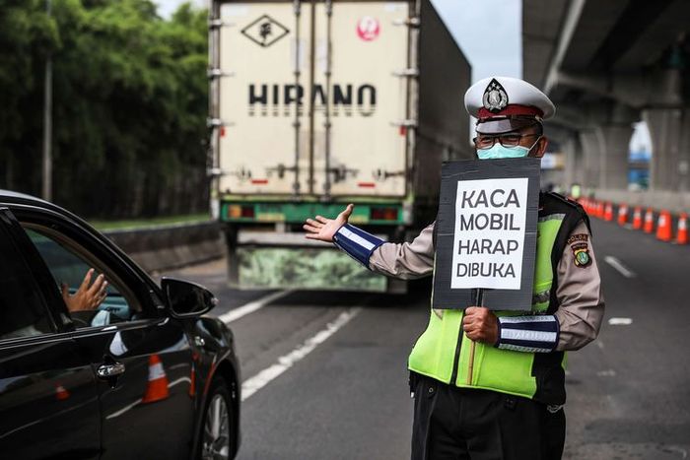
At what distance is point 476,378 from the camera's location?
3213mm

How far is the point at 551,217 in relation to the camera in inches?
129

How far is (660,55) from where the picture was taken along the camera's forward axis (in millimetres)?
50219

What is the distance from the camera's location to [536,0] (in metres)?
35.7

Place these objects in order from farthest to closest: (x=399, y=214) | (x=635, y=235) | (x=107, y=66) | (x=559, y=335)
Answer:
(x=107, y=66), (x=635, y=235), (x=399, y=214), (x=559, y=335)

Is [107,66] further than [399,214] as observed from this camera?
Yes

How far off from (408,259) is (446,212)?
276mm

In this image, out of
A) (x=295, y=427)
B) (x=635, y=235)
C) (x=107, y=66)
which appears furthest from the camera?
(x=107, y=66)

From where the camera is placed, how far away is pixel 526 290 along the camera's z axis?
315cm

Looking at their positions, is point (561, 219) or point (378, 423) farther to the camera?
point (378, 423)

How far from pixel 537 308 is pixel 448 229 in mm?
356

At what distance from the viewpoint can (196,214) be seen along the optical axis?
191 feet

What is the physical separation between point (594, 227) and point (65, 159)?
1915 cm

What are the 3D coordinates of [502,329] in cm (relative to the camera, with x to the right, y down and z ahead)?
(45, 28, 314)

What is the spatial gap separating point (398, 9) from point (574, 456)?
23.5 ft

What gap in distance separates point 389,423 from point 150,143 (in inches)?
1617

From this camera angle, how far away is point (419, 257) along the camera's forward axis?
3539mm

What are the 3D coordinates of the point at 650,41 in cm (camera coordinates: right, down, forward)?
(1161, -717, 4200)

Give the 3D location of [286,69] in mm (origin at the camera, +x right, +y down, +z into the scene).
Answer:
(-671, -1838, 12625)

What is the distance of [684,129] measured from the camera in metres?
59.4

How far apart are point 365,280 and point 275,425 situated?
5748 mm

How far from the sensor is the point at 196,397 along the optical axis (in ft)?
16.0
